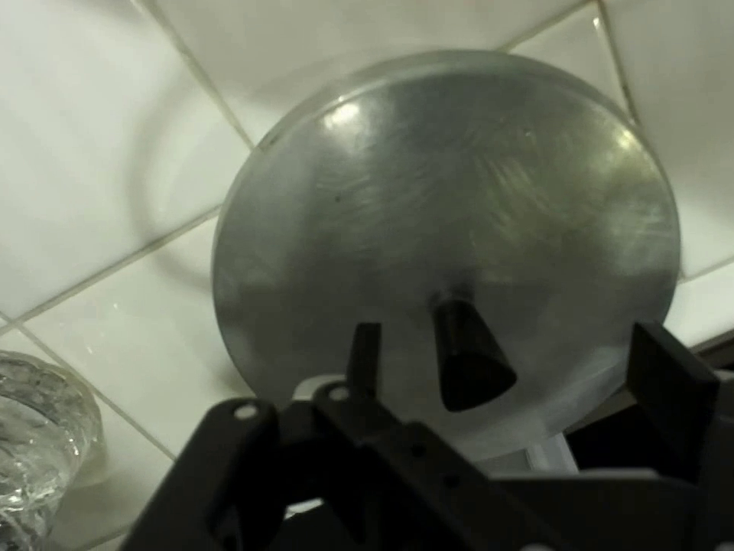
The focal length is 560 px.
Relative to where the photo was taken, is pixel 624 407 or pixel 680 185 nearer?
pixel 680 185

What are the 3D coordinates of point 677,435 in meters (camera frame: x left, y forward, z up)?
(-0.076, 0.132, -0.039)

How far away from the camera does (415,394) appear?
0.195 metres

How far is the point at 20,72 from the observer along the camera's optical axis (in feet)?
0.546

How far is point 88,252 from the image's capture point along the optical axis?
0.650 feet

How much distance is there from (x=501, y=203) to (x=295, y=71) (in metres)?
0.071

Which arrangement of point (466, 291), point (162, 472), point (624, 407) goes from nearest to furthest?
point (466, 291) < point (162, 472) < point (624, 407)

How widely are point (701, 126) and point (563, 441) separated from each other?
1393mm

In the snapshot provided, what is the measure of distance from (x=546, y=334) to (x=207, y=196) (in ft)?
0.393

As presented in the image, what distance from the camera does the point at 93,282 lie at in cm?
20.5

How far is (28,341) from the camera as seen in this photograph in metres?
0.218

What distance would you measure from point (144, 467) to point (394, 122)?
0.198 meters

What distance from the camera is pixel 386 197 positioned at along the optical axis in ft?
0.522

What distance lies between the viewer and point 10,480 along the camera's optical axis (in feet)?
0.667

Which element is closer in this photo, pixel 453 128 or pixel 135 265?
pixel 453 128

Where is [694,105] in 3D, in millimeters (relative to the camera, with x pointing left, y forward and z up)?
(-103, 170, 53)

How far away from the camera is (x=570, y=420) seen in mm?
204

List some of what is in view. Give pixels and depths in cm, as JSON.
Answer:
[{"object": "lid", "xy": [433, 192], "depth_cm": 15.8}]
